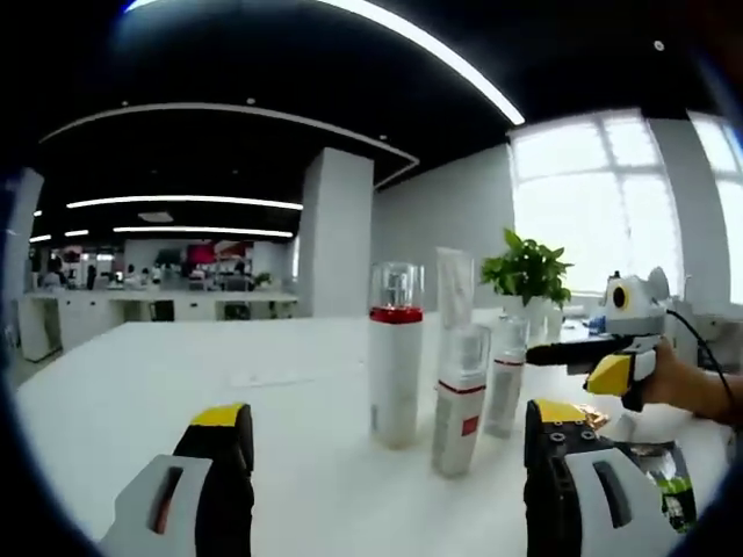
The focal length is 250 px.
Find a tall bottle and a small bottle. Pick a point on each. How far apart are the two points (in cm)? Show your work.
Tall bottle: pixel (396, 354), depth ≈ 19.3 cm
Small bottle: pixel (506, 378), depth ≈ 19.5 cm
Difference across the image ≈ 10.6 cm
Depth difference = 19.5 - 19.3 = 0.2 cm
Total distance = √(difference across the image² + depth difference²) = √(10.6² + 0.2²) = 10.6 cm
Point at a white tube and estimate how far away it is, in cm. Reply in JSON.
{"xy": [455, 286], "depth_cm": 25.4}
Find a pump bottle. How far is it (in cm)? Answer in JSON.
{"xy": [462, 400], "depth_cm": 14.8}
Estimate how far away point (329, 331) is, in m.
0.73
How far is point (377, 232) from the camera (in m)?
4.00
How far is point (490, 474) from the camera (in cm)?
14.6
